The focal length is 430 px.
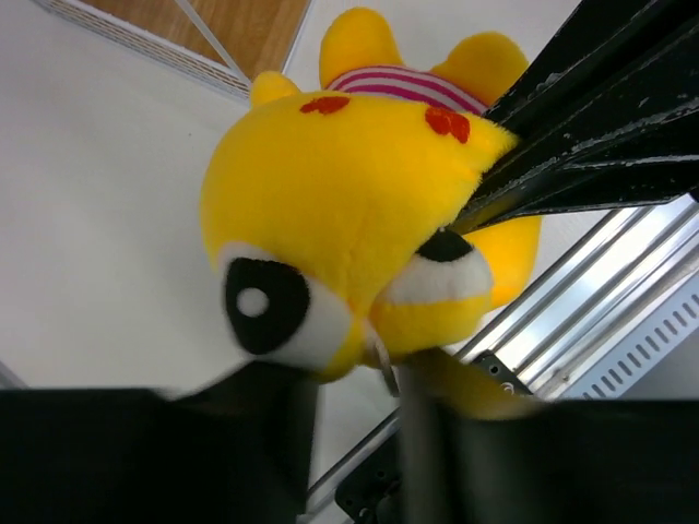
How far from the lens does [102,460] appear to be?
3.1 centimetres

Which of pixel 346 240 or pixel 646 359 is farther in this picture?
pixel 646 359

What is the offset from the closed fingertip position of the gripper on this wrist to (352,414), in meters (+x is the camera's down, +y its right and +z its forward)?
(0.119, -0.004, 0.240)

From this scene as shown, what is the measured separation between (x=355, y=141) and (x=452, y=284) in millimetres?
38

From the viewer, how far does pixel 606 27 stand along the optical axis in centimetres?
8.7

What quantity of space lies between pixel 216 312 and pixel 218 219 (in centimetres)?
29.9

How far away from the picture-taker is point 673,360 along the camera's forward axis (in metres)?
0.386

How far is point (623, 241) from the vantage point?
37.5 centimetres

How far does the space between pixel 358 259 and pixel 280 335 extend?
2.4cm

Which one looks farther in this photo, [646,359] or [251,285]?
[646,359]

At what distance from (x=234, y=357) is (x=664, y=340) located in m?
0.391

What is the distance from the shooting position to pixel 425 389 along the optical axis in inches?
3.09

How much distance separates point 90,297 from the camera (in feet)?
1.237

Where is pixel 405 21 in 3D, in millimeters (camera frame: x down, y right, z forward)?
(-203, 43, 356)

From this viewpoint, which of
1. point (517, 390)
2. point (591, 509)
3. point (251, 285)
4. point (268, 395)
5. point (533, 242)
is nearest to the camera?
point (591, 509)

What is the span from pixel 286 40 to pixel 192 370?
29.6 cm

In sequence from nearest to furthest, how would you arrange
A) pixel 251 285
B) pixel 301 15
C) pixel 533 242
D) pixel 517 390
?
1. pixel 251 285
2. pixel 533 242
3. pixel 301 15
4. pixel 517 390

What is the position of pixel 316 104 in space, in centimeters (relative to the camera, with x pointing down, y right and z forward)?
(-3.6, -0.9, 9.7)

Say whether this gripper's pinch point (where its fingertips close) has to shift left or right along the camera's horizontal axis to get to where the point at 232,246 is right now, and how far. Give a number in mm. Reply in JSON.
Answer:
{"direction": "left", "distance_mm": 29}

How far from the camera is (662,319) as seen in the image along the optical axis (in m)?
0.382

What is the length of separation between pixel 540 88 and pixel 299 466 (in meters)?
0.096

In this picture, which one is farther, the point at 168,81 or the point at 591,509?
the point at 168,81

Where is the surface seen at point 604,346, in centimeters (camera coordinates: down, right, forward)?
(7.6, 22.7, 38.4)

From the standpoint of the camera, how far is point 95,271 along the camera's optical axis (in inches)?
14.76

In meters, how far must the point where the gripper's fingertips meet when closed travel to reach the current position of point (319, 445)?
0.287

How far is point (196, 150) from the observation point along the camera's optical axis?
1.199 ft

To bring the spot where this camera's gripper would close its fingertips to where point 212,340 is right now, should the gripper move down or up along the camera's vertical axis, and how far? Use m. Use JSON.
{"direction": "down", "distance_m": 0.050}
